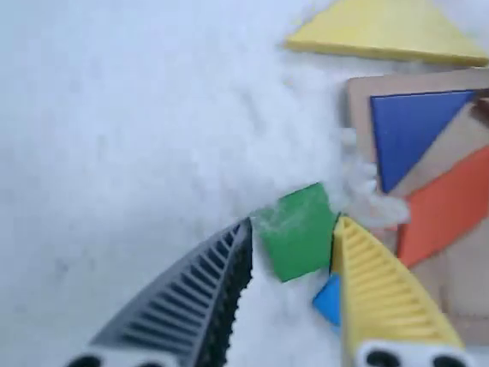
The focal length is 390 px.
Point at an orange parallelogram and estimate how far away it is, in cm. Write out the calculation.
Position in the image: (447, 205)
Endpoints: (433, 180), (468, 232)
Span in pixels = √((468 - 433)² + (232 - 180)²) = 63 px
Actual span ≈ 2.8 cm
Distance from the camera = focal length × actual span / span in pixels = 390 × 2.8 / 63 = 17.3 cm
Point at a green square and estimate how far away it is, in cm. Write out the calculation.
Position in the image: (297, 231)
Endpoints: (285, 195), (315, 270)
Span in pixels = √((315 - 285)² + (270 - 195)²) = 81 px
Actual span ≈ 3.4 cm
Distance from the camera = focal length × actual span / span in pixels = 390 × 3.4 / 81 = 16.4 cm
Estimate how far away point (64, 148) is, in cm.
18.5
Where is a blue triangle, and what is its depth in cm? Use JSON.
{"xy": [410, 128], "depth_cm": 17.3}
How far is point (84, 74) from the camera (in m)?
0.19
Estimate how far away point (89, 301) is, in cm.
18.0
